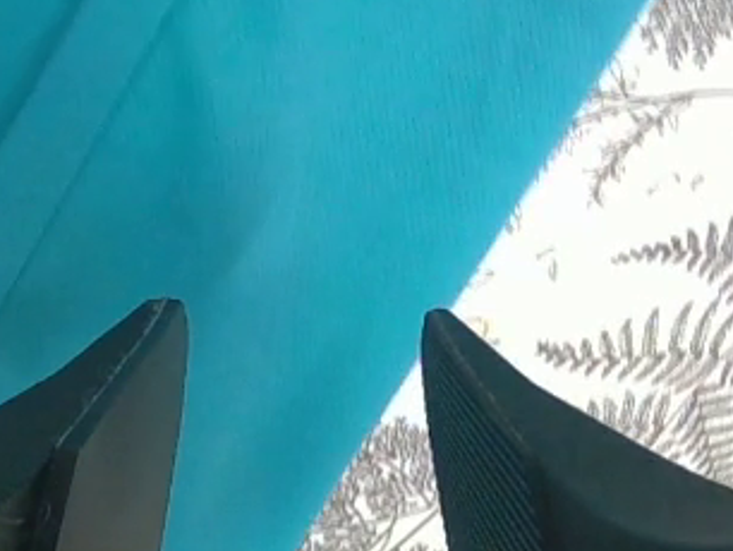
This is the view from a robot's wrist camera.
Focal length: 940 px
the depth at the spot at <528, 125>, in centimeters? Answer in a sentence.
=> Along the camera's viewing axis, the spot at <528, 125> is 21.3 centimeters out.
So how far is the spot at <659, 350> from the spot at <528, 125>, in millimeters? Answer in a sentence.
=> The 3D distance between the spot at <659, 350> and the spot at <528, 125> comes to 79 millimeters.
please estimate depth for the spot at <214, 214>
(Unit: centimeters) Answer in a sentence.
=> The camera is separated from the spot at <214, 214> by 19.8 centimeters.
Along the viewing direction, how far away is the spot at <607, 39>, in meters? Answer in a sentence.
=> The z-distance from the camera to the spot at <607, 39> is 0.212 meters.
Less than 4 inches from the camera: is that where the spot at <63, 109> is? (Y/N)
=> N
